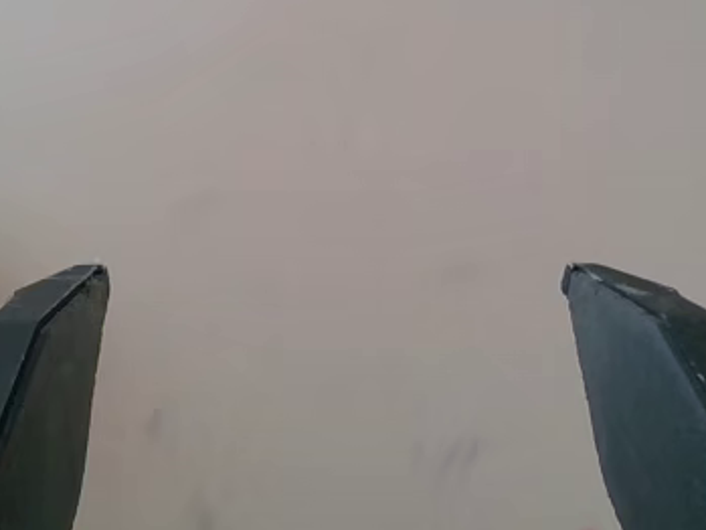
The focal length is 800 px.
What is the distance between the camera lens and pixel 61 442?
0.330ft

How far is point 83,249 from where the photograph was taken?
22.6 cm

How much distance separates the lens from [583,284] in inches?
4.89

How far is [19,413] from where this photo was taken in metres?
0.086

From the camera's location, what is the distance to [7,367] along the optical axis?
0.090m

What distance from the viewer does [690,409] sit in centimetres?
9.1

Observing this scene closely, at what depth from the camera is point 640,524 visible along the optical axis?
0.332 feet

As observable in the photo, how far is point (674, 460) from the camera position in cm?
9.4
